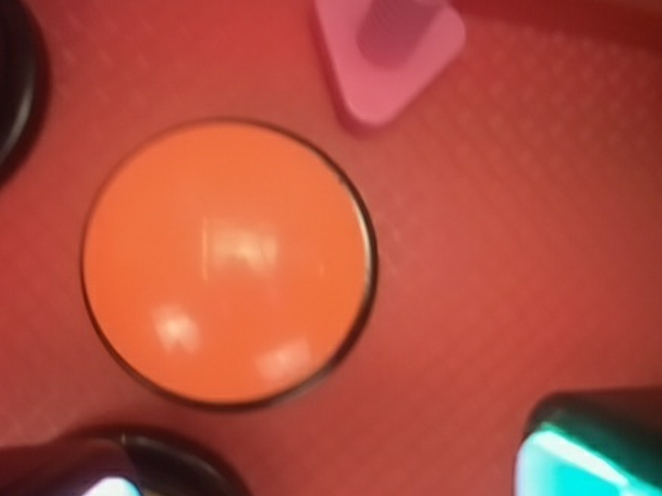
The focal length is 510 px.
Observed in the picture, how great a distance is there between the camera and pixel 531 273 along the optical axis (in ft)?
0.583

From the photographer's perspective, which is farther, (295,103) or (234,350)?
(295,103)

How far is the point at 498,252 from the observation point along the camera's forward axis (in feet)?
0.579

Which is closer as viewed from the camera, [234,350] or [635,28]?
[234,350]

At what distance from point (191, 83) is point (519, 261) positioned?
127mm

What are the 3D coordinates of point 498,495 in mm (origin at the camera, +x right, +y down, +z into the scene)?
(60, 89, 172)

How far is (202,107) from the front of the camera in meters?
0.167

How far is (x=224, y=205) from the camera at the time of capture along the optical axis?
5.21 inches

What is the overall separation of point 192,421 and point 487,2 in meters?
0.172

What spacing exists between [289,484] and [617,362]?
0.128 m

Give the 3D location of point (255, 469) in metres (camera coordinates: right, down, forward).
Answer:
(-0.025, 0.073, 0.161)

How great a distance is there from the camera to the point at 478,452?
17.2 centimetres

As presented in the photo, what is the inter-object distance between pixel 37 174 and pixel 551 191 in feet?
0.569

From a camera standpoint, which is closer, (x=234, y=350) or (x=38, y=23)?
(x=234, y=350)

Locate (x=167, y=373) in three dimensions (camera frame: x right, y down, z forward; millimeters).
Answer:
(-43, 32, 129)

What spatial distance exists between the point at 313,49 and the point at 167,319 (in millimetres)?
101

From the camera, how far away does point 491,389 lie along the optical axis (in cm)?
17.3

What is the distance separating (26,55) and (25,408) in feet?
0.361

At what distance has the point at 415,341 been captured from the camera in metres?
0.171

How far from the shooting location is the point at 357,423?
0.546 feet

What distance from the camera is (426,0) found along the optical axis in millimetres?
131
